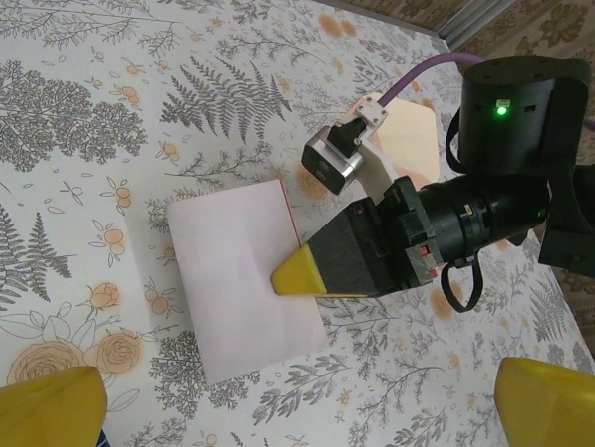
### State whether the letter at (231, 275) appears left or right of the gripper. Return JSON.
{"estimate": "left"}

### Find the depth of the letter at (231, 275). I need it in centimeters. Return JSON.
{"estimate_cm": 26.5}

